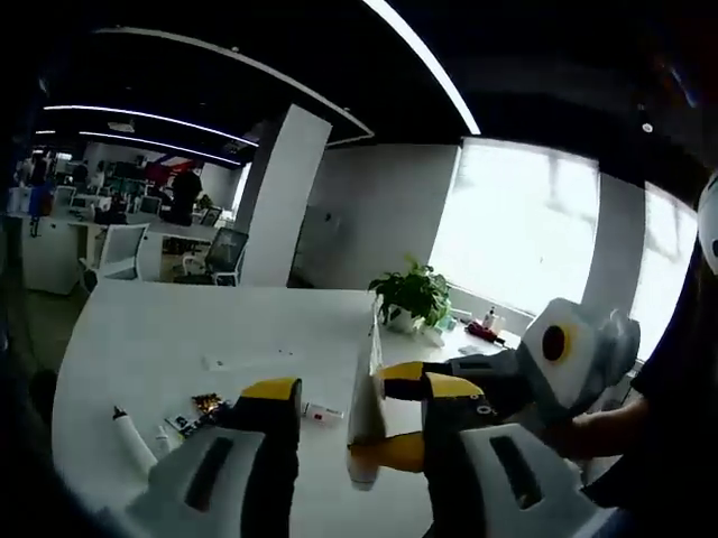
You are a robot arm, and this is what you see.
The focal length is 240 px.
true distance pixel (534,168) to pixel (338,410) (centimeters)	277
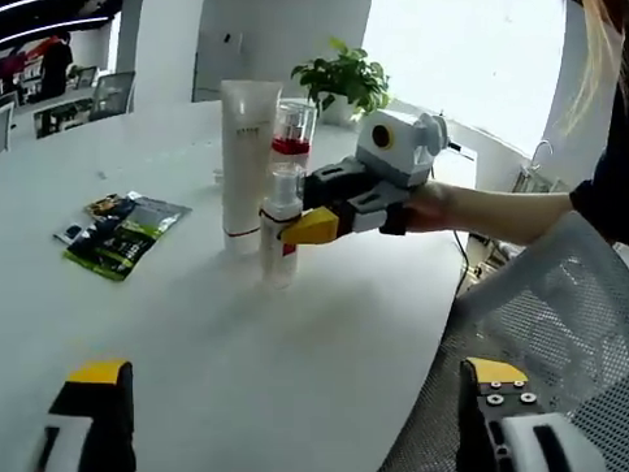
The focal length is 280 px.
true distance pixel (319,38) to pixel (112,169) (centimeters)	266
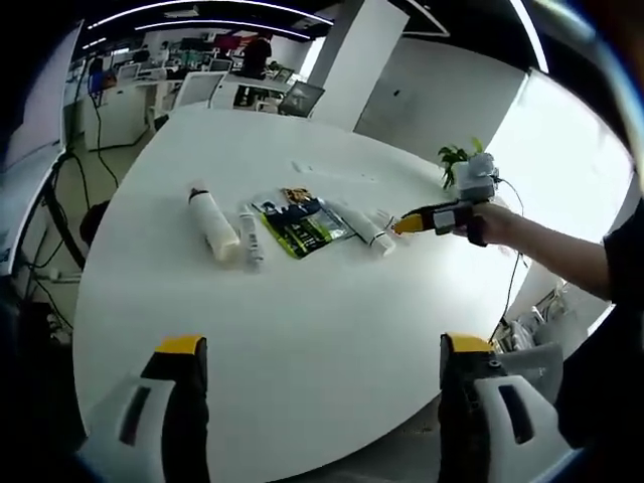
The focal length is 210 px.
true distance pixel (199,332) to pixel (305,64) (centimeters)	635
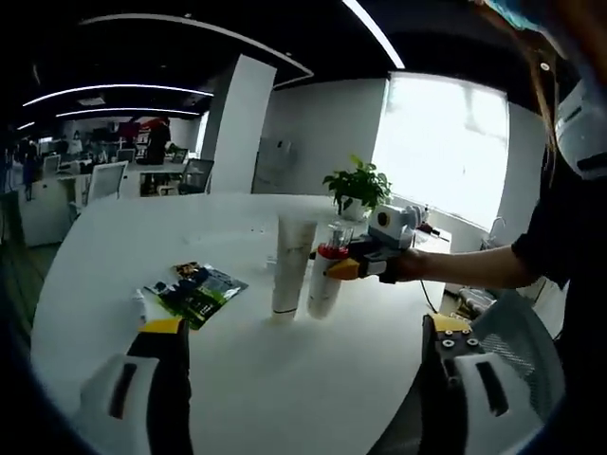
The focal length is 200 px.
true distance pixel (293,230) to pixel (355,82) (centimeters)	321
